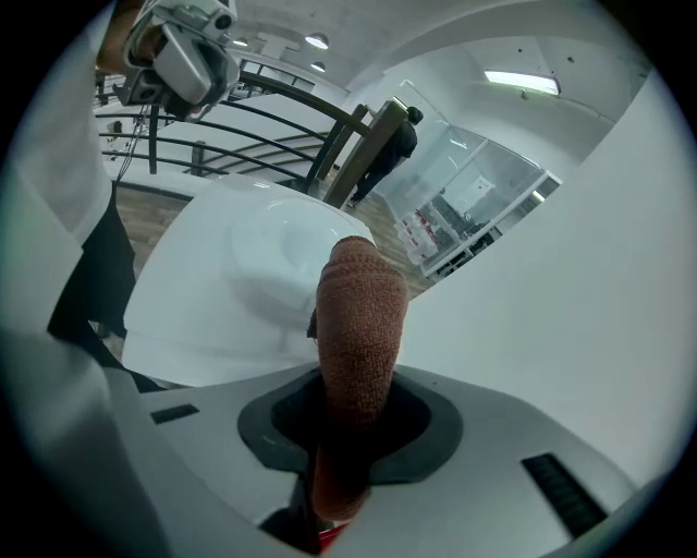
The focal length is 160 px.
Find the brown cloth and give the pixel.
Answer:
(359, 316)

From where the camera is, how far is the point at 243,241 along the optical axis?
14.5cm

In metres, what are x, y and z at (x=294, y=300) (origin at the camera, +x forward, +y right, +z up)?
(0.147, -0.053, -0.018)

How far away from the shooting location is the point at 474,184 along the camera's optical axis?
200.7 centimetres

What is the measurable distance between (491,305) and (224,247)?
1.261ft

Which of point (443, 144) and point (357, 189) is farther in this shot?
point (443, 144)

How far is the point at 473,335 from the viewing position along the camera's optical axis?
0.248 metres

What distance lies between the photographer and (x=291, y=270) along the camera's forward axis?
0.509 feet

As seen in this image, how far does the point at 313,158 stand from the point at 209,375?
142.3 cm

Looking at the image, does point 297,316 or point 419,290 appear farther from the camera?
point 419,290

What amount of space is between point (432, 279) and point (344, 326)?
2.857m

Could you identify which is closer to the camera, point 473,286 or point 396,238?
point 473,286

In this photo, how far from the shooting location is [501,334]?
0.207 m

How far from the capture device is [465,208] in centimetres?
210.8

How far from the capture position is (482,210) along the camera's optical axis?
6.259ft

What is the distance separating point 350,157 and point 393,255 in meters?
1.463

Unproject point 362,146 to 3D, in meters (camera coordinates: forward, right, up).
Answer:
(1.001, 0.075, 0.976)

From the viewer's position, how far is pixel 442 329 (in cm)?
30.0
